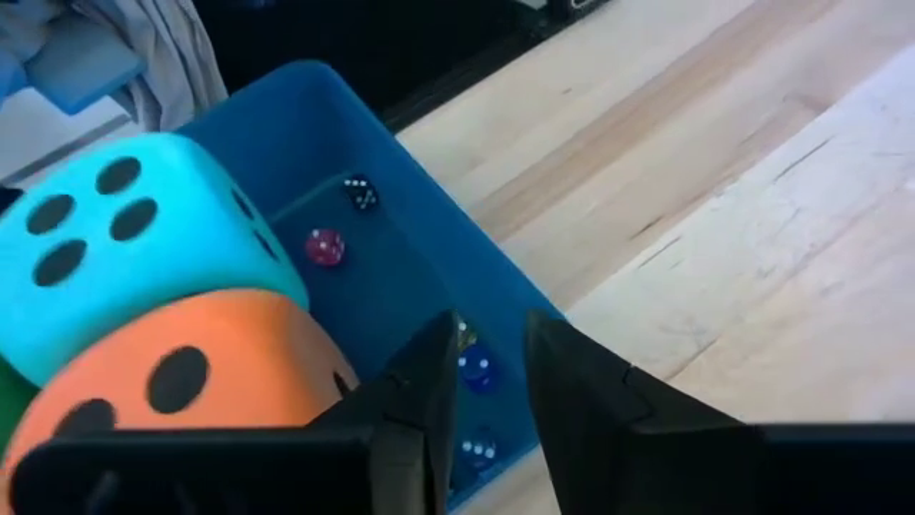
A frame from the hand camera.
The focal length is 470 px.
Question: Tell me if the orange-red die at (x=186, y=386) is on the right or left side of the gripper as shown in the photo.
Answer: Left.

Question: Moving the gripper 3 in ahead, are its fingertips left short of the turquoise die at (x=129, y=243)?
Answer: Nope.

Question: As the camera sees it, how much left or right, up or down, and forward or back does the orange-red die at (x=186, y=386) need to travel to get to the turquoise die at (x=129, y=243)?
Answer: Left 1.4 in; up 1.4 in; forward 1.1 in.

